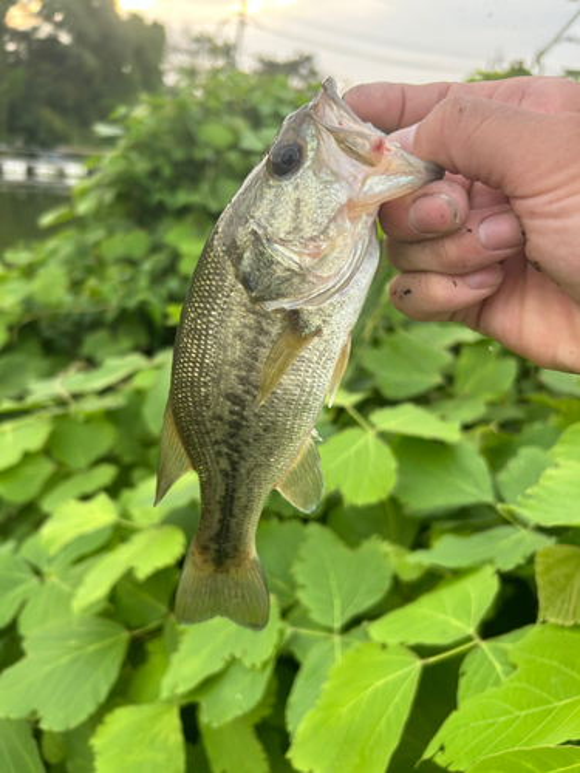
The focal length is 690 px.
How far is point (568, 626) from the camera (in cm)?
38.9
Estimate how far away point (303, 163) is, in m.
0.404
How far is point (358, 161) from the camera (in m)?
0.388
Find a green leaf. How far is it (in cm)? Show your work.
Pixel: (483, 549)
Endpoints: (409, 557), (552, 540)
Span in the image = √((552 − 409)² + (557 − 540)²) = 144 px
True span ≈ 10.0 cm
Depth = focal length × true span / span in the image = 690 × 10.0 / 144 = 47.9 cm
